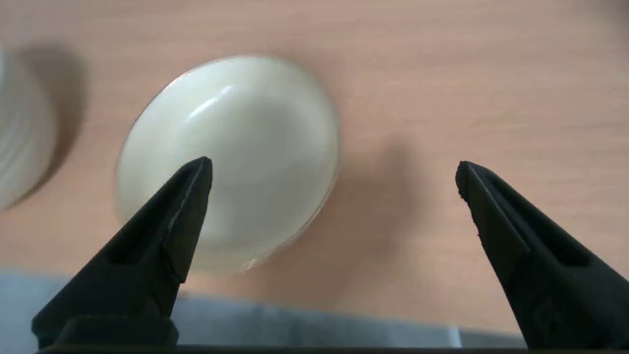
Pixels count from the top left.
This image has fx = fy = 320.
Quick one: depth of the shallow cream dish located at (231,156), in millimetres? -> approx. 219 millimetres
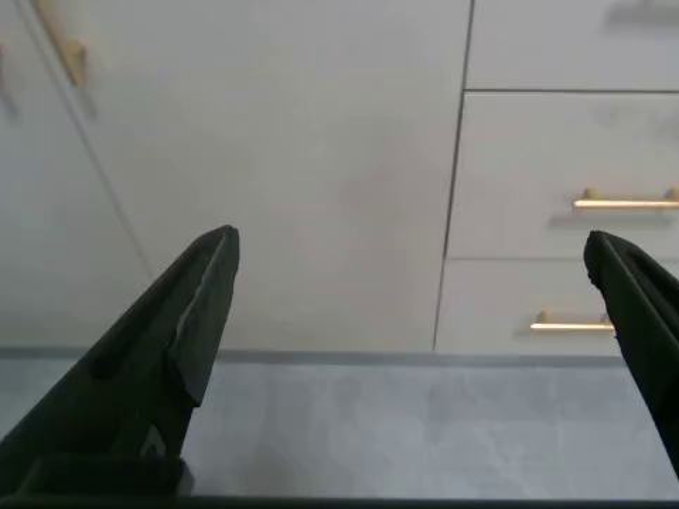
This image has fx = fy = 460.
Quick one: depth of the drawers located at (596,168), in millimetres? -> approx. 532 millimetres
